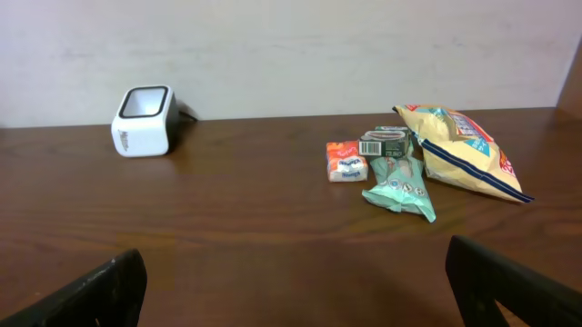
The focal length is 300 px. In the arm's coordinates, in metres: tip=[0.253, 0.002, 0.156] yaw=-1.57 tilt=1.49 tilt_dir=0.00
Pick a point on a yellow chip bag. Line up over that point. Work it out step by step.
Yellow chip bag: pixel (467, 163)
Where the gripper would land: below the picture
Error right in the picture ≈ 0.208 m
Error up in the picture ≈ 0.239 m
Picture right, in the arm's axes = (cos(yaw), sin(yaw)) = (cos(-1.57), sin(-1.57)) = (0.001, -1.000)
Picture up, in the arm's axes = (-sin(yaw), cos(yaw)) = (1.000, 0.001)
Move = error right × picture right + error up × picture up = 0.208 × (0.001, -1.000) + 0.239 × (1.000, 0.001) = (0.239, -0.208) m
New position = tip + move = (0.253, 0.002) + (0.239, -0.208) = (0.492, -0.206) m
Distance to move = √(0.239² + (-0.208)²) = 0.317 m
Lined up before moving (within 0.02 m)? 0.317 ≥ 0.02, so no
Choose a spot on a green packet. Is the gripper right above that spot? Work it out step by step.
Green packet: pixel (398, 194)
Where the gripper would land: below the picture
Error right in the picture ≈ 0.121 m
Error up in the picture ≈ 0.212 m
Picture right, in the arm's axes = (cos(yaw), sin(yaw)) = (cos(-1.57), sin(-1.57)) = (0.001, -1.000)
Picture up, in the arm's axes = (-sin(yaw), cos(yaw)) = (1.000, 0.001)
Move = error right × picture right + error up × picture up = 0.121 × (0.001, -1.000) + 0.212 × (1.000, 0.001) = (0.212, -0.121) m
New position = tip + move = (0.253, 0.002) + (0.212, -0.121) = (0.465, -0.119) m
Distance to move = √(0.212² + (-0.121)²) = 0.244 m
Lined up (within 0.02 m)? 0.244 ≥ 0.02, so no
